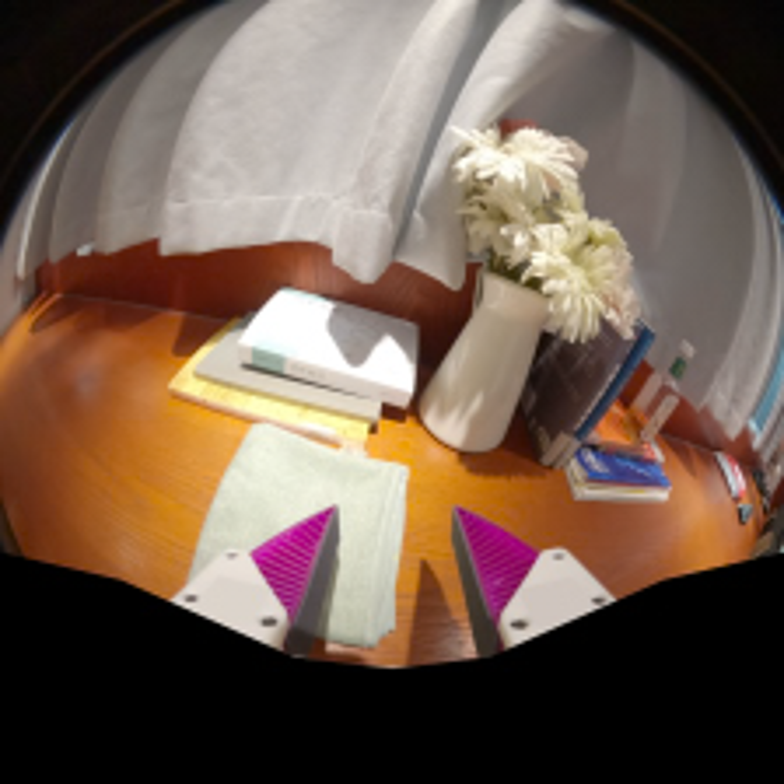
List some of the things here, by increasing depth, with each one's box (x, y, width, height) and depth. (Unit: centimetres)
1. white flower: [455, 126, 185, 217], 19.0 cm
2. dark blue book: [553, 318, 101, 151], 26.9 cm
3. light green cloth: [189, 424, 221, 224], 28.4 cm
4. yellow book: [168, 318, 203, 130], 34.5 cm
5. white vase: [420, 270, 130, 182], 35.4 cm
6. gray book: [192, 318, 190, 106], 36.0 cm
7. small blue book: [574, 444, 98, 46], 37.5 cm
8. white book: [238, 287, 182, 123], 37.6 cm

